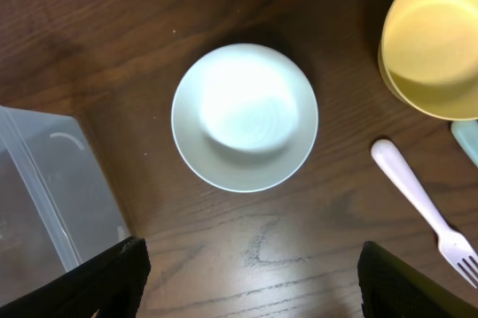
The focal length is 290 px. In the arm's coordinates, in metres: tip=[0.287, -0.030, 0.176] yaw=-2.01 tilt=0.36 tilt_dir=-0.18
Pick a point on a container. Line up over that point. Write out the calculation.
Container: at (45, 221)
Going straight down, the gripper lands at: (267, 186)
Gap right in the image ≈ -0.154 m
Gap up in the image ≈ -0.019 m
Image right, in the arm's axes = (cos(yaw), sin(yaw)) = (cos(-2.01), sin(-2.01)) = (-0.425, -0.905)
Image up, in the arm's axes = (-sin(yaw), cos(yaw)) = (0.905, -0.425)
Move = gap right × image right + gap up × image up = -0.154 × (-0.425, -0.905) + (-0.019) × (0.905, -0.425) = (0.048, 0.147) m
Target = tip + move = (0.287, -0.030) + (0.048, 0.147) = (0.335, 0.117) m
Length of the move = √(0.048² + 0.147²) = 0.155 m
Lined up to begin with (within 0.02 m)? 0.155 ≥ 0.02, so no
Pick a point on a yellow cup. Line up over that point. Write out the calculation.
Yellow cup: at (458, 51)
Going straight down, the gripper lands at: (267, 186)
Gap right in the image ≈ 0.165 m
Gap up in the image ≈ 0.116 m
Image right, in the arm's axes = (cos(yaw), sin(yaw)) = (cos(-2.01), sin(-2.01)) = (-0.425, -0.905)
Image up, in the arm's axes = (-sin(yaw), cos(yaw)) = (0.905, -0.425)
Move = gap right × image right + gap up × image up = 0.165 × (-0.425, -0.905) + 0.116 × (0.905, -0.425) = (0.035, -0.199) m
Target = tip + move = (0.287, -0.030) + (0.035, -0.199) = (0.322, -0.229) m
Length of the move = √(0.035² + (-0.199)²) = 0.202 m
Lined up to begin with (within 0.02 m)? 0.202 ≥ 0.02, so no
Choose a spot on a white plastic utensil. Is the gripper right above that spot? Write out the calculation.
White plastic utensil: at (456, 248)
Going straight down, the gripper lands at: (267, 186)
Gap right in the image ≈ 0.176 m
Gap up in the image ≈ -0.063 m
Image right, in the arm's axes = (cos(yaw), sin(yaw)) = (cos(-2.01), sin(-2.01)) = (-0.425, -0.905)
Image up, in the arm's axes = (-sin(yaw), cos(yaw)) = (0.905, -0.425)
Move = gap right × image right + gap up × image up = 0.176 × (-0.425, -0.905) + (-0.063) × (0.905, -0.425) = (-0.132, -0.133) m
Target = tip + move = (0.287, -0.030) + (-0.132, -0.133) = (0.155, -0.163) m
Length of the move = √((-0.132)² + (-0.133)²) = 0.187 m
Lined up (within 0.02 m)? 0.187 ≥ 0.02, so no
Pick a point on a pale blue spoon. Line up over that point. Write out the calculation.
Pale blue spoon: at (467, 131)
Going straight down, the gripper lands at: (267, 186)
Gap right in the image ≈ 0.176 m
Gap up in the image ≈ 0.046 m
Image right, in the arm's axes = (cos(yaw), sin(yaw)) = (cos(-2.01), sin(-2.01)) = (-0.425, -0.905)
Image up, in the arm's axes = (-sin(yaw), cos(yaw)) = (0.905, -0.425)
Move = gap right × image right + gap up × image up = 0.176 × (-0.425, -0.905) + 0.046 × (0.905, -0.425) = (-0.033, -0.179) m
Target = tip + move = (0.287, -0.030) + (-0.033, -0.179) = (0.254, -0.209) m
Length of the move = √((-0.033)² + (-0.179)²) = 0.182 m
Lined up to begin with (within 0.02 m)? 0.182 ≥ 0.02, so no
